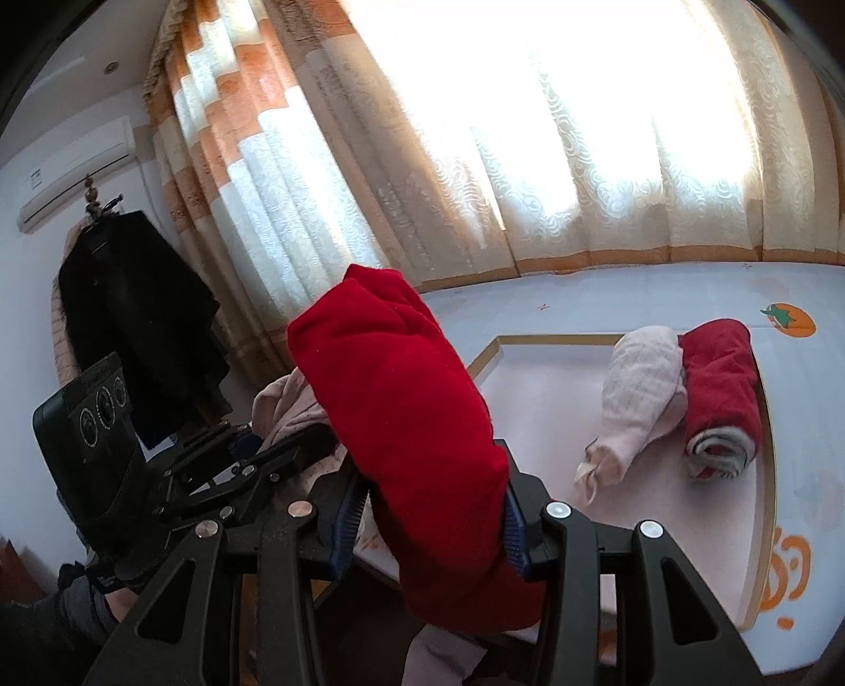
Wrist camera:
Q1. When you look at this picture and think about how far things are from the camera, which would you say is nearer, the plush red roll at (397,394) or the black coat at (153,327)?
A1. The plush red roll.

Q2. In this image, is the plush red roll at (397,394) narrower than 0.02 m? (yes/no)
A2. No.

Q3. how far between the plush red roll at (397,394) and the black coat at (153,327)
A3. 124.5 cm.

